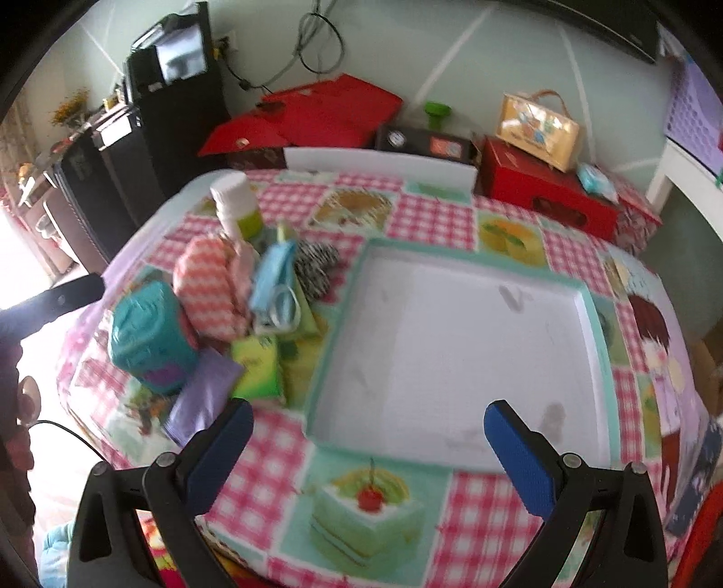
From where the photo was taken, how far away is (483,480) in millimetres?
189

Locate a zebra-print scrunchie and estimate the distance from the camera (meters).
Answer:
[316, 263], 0.293 meters

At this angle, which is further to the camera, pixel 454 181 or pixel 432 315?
pixel 454 181

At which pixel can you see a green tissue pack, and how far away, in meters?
(258, 367), 0.231 meters

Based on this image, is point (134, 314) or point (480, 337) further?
point (480, 337)

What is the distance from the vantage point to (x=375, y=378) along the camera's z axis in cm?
24.5

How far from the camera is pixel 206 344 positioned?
0.256 meters

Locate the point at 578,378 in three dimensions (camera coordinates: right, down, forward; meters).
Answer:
(0.231, 0.064, 0.234)

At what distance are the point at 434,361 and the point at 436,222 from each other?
0.226 metres

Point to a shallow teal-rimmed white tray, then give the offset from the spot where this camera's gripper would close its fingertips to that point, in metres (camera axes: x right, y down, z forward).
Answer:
(588, 317), offset (0.272, -0.039, 0.134)

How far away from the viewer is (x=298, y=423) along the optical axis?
22.6 centimetres

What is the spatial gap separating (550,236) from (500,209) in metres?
0.097

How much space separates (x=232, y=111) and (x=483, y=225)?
0.926 m

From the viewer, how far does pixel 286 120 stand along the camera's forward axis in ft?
1.531

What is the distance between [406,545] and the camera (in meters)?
0.160

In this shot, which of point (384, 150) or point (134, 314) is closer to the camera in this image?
point (134, 314)

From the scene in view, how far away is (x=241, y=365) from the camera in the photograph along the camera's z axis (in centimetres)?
22.9

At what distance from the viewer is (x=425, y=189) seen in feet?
1.426

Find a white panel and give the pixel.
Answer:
[380, 163]

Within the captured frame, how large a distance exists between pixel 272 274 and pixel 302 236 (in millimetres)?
142

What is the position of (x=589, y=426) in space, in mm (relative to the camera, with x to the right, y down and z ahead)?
(230, 110, 201)
